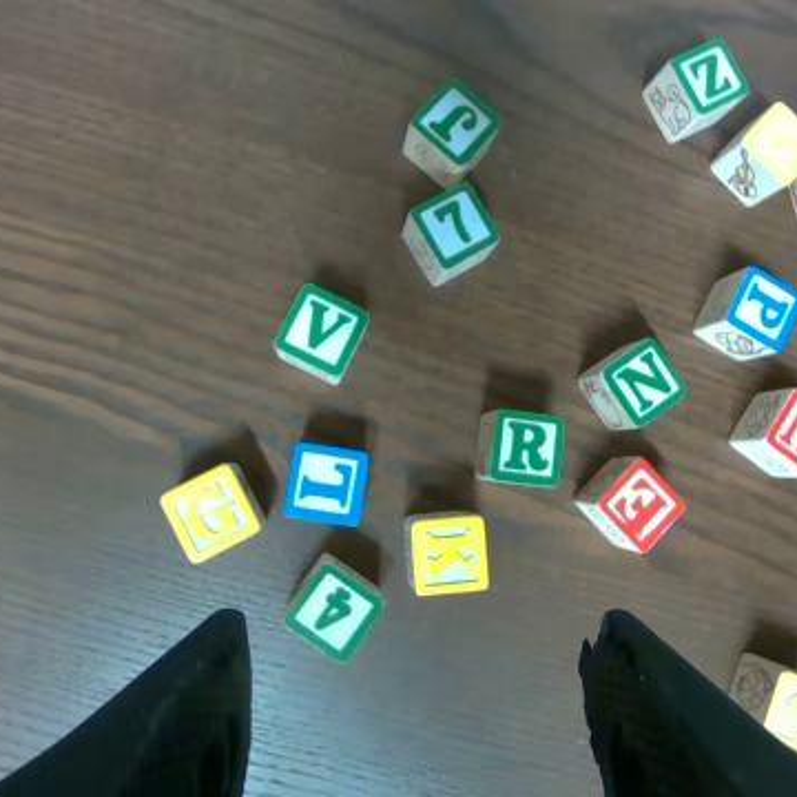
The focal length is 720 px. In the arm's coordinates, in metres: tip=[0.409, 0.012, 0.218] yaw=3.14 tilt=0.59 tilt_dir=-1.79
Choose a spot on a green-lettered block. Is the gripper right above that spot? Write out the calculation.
Green-lettered block: at (337, 601)
Going straight down, the gripper lands at: (338, 534)
Gap right in the image: about -0.001 m
Gap up in the image: about -0.024 m
Image right, in the arm's axes = (cos(yaw), sin(yaw)) = (cos(3.14), sin(3.14)) = (-1.000, 0.002)
Image up, in the arm's axes = (-sin(yaw), cos(yaw)) = (-0.002, -1.000)
Move = gap right * image right + gap up * image up = -0.001 * (-1.000, 0.002) + (-0.024) * (-0.002, -1.000) = (0.001, 0.024) m
Target = tip + move = (0.409, 0.012) + (0.001, 0.024) = (0.410, 0.036) m
Distance to move = sqrt(0.001^2 + 0.024^2) = 0.024 m
Lined up (within 0.02 m)? 0.024 >= 0.02, so no
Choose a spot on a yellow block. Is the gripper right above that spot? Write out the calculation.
Yellow block: at (215, 516)
Going straight down, the gripper lands at: (338, 534)
Gap right in the image: about -0.049 m
Gap up in the image: about 0.009 m
Image right, in the arm's axes = (cos(yaw), sin(yaw)) = (cos(3.14), sin(3.14)) = (-1.000, 0.002)
Image up, in the arm's axes = (-sin(yaw), cos(yaw)) = (-0.002, -1.000)
Move = gap right * image right + gap up * image up = -0.049 * (-1.000, 0.002) + 0.009 * (-0.002, -1.000) = (0.049, -0.009) m
Target = tip + move = (0.409, 0.012) + (0.049, -0.009) = (0.458, 0.003) m
Distance to move = sqrt(0.049^2 + (-0.009)^2) = 0.050 m
Lined up (within 0.02 m)? 0.050 >= 0.02, so no
